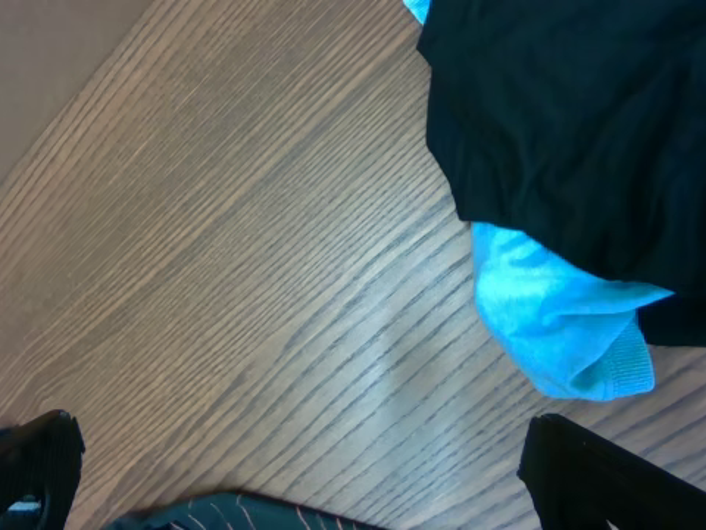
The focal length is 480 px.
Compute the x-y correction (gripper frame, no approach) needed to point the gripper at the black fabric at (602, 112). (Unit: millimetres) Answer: Aligning the claw with the black fabric at (602, 112) in the end effector's frame takes 124 millimetres to the right and 46 millimetres up.
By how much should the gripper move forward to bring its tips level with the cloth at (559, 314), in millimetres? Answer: In the gripper's forward direction, the gap from the tips to the cloth at (559, 314) measures 111 millimetres.
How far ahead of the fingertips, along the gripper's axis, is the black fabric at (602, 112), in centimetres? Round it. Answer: Depth-wise, along the approach, the black fabric at (602, 112) lies in front of the fingers by 13 centimetres.
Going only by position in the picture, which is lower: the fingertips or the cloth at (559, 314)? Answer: The fingertips are lower in the picture.
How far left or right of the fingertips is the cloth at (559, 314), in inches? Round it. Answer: Lining my fingers up with the cloth at (559, 314) takes a sideways move of 4 inches to the right.
